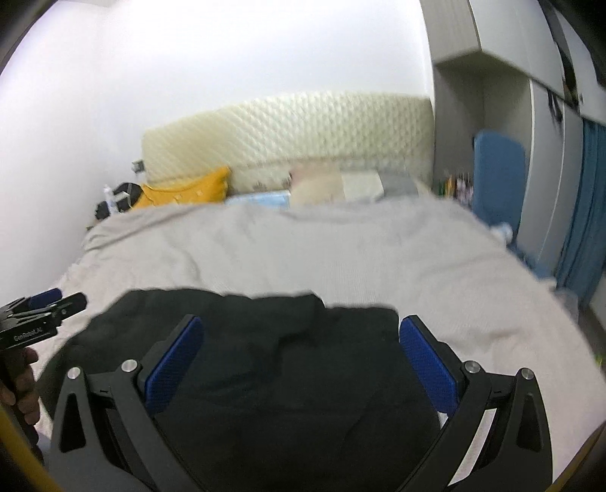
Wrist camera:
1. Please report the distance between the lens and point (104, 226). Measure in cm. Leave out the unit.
86.7
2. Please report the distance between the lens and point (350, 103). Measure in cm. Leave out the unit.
99.6
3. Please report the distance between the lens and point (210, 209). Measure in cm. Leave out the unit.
94.2
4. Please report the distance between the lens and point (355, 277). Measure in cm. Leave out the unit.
51.8
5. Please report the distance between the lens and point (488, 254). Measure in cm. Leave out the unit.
51.2
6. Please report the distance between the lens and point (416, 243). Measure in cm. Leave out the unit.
60.2
